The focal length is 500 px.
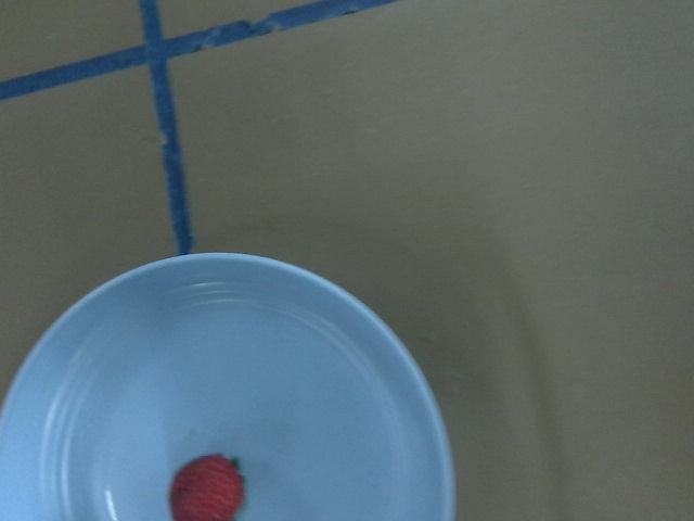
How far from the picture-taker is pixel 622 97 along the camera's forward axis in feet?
0.750

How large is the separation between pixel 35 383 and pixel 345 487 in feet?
0.486

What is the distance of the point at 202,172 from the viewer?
248 mm

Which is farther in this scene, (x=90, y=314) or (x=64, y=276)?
(x=64, y=276)

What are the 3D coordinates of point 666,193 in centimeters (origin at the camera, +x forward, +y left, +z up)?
(22.4, -14.3, 2.9)

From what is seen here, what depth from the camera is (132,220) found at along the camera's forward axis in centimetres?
25.0

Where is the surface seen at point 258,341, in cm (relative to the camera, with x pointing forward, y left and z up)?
(23.3, 4.2, -3.8)

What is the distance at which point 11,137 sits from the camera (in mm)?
259

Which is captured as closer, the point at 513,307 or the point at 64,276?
the point at 513,307

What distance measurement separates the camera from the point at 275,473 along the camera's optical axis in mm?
230

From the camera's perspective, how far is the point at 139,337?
0.236 m

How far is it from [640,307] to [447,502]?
0.393ft

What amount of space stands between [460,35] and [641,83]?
0.279ft

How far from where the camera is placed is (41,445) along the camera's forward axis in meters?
0.233

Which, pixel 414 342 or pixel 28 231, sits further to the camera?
pixel 28 231

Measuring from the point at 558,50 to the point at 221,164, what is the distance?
6.64 inches

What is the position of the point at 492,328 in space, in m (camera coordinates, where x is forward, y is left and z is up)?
(0.227, -0.065, -0.032)

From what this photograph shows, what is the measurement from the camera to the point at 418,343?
0.755ft

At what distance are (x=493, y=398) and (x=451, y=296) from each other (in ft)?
0.160

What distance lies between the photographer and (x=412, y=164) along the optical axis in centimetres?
23.7

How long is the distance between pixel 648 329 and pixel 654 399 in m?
0.031
